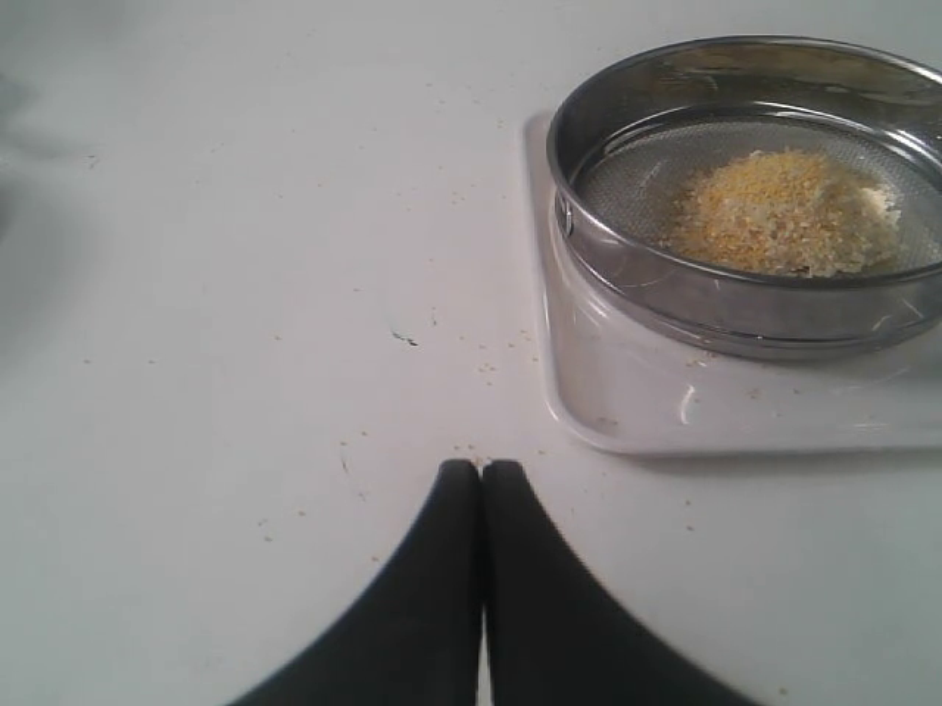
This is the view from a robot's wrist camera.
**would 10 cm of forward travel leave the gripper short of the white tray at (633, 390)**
Yes

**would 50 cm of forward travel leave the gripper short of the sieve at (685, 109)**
No

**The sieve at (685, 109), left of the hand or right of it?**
Looks like right.

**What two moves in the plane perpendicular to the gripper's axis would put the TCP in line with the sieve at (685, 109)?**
To center the sieve at (685, 109) on the tool axis, the gripper moves 12.5 cm right and 3.8 cm up.

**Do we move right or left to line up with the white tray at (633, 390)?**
Right, no doubt.

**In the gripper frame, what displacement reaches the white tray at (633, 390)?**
Move the gripper 6.6 cm right, 6.0 cm down and 16.9 cm forward.

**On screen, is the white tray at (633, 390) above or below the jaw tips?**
In the 2D image, the white tray at (633, 390) is above the jaw tips.

